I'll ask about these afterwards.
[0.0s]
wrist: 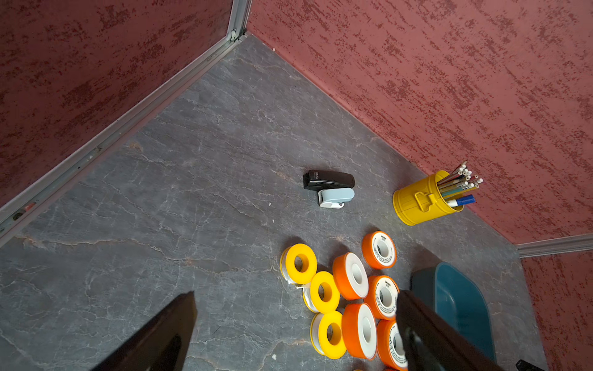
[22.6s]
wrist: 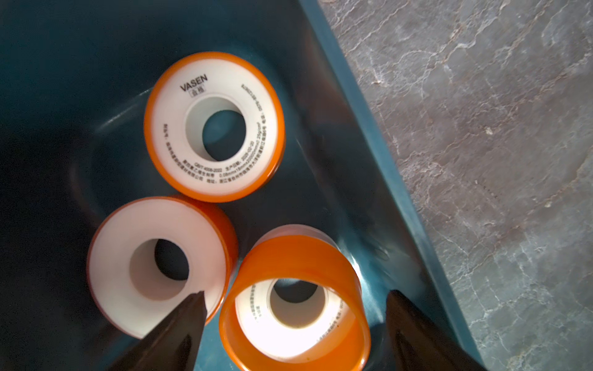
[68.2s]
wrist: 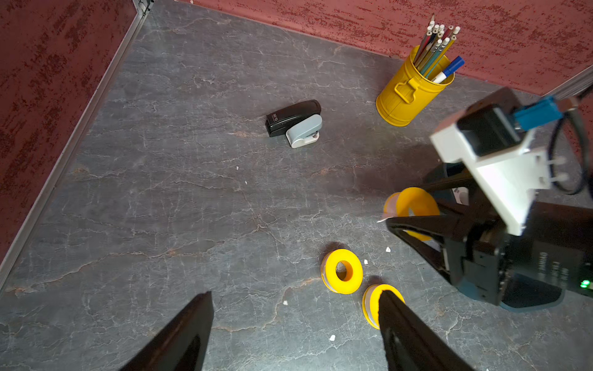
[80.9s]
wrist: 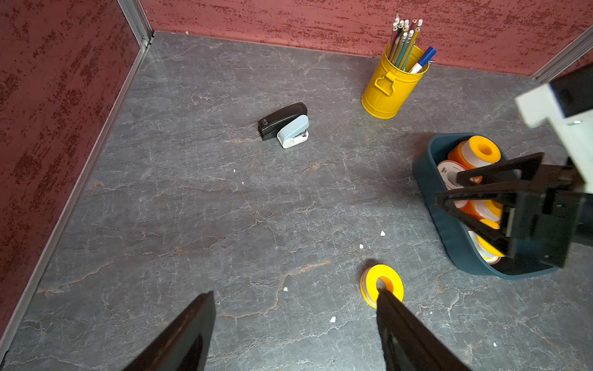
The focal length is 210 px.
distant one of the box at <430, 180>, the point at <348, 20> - the point at <348, 20>
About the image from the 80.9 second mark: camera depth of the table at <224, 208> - 355 millimetres
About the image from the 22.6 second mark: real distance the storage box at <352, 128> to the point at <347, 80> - 15 millimetres
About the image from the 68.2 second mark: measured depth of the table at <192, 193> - 325 millimetres
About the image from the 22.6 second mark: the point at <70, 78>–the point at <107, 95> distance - 17 millimetres
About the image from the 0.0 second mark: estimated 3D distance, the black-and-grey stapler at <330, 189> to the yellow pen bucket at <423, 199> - 220 millimetres
